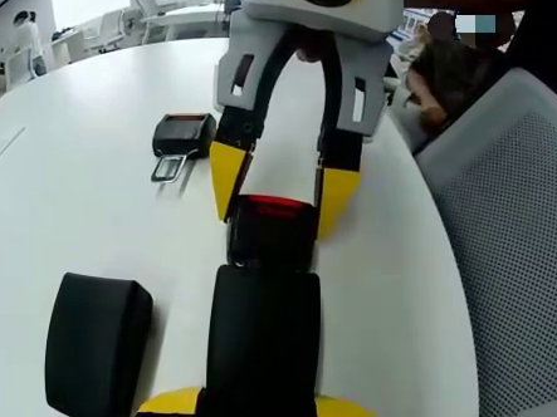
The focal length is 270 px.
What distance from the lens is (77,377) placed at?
0.076m

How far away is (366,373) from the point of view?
12.4cm

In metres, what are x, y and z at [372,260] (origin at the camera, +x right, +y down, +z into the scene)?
(0.067, 0.034, 0.176)

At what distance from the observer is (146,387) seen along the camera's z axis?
0.332 ft

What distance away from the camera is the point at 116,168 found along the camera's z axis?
20.2 centimetres

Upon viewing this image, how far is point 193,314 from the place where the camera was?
0.133 m

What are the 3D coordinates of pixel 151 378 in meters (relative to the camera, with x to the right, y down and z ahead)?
(-0.066, 0.086, 0.105)

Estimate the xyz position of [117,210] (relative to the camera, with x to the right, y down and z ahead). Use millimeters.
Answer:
(-119, -4, 173)

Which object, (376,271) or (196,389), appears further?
(376,271)

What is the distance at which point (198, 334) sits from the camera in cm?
12.6

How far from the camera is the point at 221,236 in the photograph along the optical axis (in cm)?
17.0

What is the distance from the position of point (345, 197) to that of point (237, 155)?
6.9 centimetres

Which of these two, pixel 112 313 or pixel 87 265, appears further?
pixel 87 265

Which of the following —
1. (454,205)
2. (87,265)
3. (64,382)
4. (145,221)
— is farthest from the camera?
(454,205)

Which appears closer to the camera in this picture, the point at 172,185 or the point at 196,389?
the point at 196,389

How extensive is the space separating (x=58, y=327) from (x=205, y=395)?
0.268ft

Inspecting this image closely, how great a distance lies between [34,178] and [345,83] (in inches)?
11.42

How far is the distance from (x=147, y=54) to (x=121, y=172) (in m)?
0.410

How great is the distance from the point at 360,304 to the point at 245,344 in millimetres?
87

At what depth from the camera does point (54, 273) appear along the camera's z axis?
13.1cm

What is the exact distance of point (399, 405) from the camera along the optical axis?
0.369 ft

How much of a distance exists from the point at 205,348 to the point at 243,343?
41 millimetres

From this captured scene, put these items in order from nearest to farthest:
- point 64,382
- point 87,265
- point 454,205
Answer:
point 64,382, point 87,265, point 454,205
